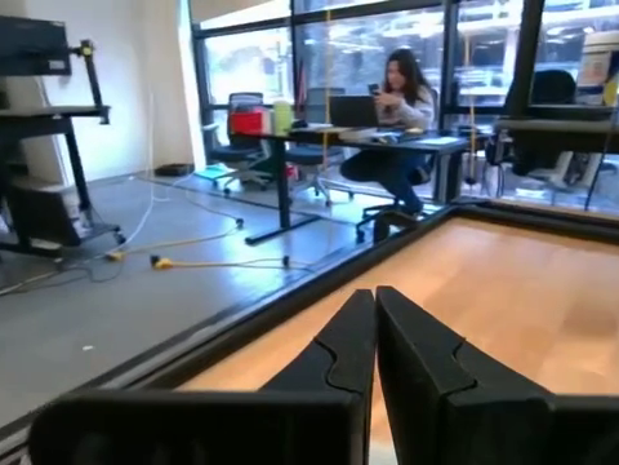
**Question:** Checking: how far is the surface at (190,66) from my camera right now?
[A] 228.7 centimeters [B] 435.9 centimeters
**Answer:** [B] 435.9 centimeters

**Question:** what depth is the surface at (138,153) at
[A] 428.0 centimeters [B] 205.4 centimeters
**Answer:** [A] 428.0 centimeters

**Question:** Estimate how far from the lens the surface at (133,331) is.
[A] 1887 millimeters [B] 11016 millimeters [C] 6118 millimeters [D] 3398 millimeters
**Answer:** [A] 1887 millimeters

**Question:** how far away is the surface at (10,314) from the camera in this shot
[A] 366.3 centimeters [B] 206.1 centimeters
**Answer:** [B] 206.1 centimeters

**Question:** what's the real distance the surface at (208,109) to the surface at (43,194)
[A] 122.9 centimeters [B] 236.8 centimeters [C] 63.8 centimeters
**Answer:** [B] 236.8 centimeters

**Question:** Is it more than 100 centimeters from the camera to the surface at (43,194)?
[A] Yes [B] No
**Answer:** [A] Yes

